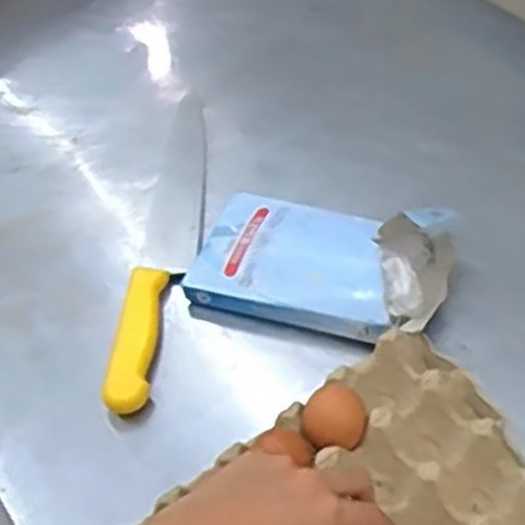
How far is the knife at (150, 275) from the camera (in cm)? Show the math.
Edge pixels: (203, 106), (117, 416)
Real size parallel to the image plane ≈ 29.3 cm
Size in pixels = sqrt((203 - 117)^2 + (416 - 106)^2) = 322 px
Focal length ≈ 870 px
Distance from the camera = focal length * real size / size in pixels = 870 * 29.3 / 322 = 79.2 cm
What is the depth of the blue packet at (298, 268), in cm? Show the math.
Edge pixels: (182, 277), (390, 324)
Real size parallel to the image plane ≈ 17.5 cm
Size in pixels = sqrt((390 - 182)^2 + (324 - 277)^2) = 213 px
Distance from the camera = focal length * real size / size in pixels = 870 * 17.5 / 213 = 71.5 cm
